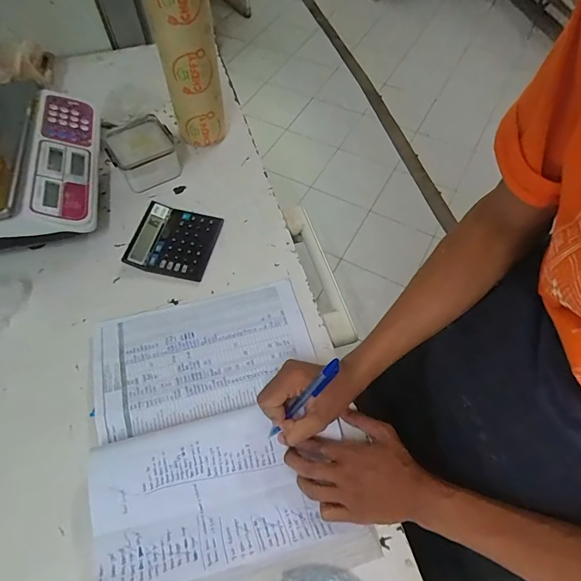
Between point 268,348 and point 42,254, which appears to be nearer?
point 268,348

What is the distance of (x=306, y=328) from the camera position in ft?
1.91

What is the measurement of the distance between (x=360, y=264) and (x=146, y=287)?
1169 millimetres

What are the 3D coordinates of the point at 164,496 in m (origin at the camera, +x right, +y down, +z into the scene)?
(-0.143, 0.235, 0.450)

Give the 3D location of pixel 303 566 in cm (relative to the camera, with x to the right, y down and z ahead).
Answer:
(1.4, 30.2, 43.2)

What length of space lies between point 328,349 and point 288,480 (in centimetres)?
18.3

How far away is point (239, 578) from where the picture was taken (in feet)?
1.39

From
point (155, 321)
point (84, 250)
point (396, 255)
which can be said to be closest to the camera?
point (155, 321)

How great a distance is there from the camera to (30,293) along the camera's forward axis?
593 millimetres

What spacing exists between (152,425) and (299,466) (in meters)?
0.19

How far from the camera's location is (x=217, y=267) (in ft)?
2.07

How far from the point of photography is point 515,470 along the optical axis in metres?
0.38

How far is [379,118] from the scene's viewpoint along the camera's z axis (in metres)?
2.08

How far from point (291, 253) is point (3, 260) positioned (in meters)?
0.45

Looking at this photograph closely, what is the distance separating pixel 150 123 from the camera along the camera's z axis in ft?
2.35

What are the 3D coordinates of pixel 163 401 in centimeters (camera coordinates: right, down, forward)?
(-16.5, 14.4, 51.4)

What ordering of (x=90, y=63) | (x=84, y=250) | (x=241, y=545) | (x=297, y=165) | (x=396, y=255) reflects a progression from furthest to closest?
1. (x=297, y=165)
2. (x=396, y=255)
3. (x=90, y=63)
4. (x=84, y=250)
5. (x=241, y=545)

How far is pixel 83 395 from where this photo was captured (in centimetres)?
53.3

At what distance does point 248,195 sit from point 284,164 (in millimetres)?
1191

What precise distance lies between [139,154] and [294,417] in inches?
19.47

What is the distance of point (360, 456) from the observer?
459 millimetres

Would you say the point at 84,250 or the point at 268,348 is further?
the point at 84,250
